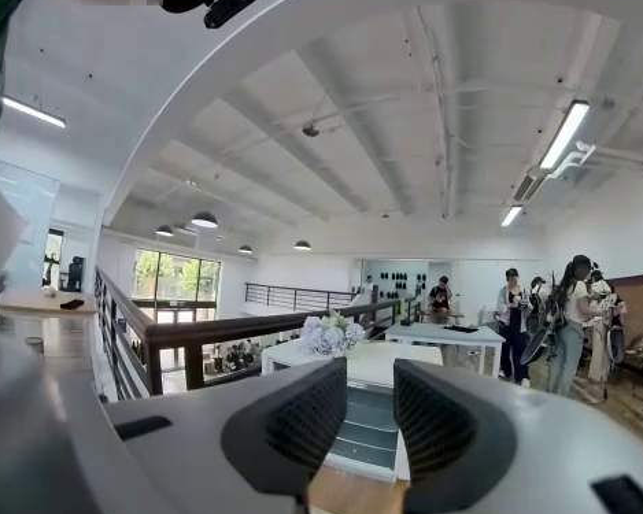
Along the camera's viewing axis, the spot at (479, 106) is 1.73 m out.
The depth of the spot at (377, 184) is 4.80 m.
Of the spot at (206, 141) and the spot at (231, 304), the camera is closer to the spot at (206, 141).
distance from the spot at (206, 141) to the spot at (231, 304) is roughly 6.36 m
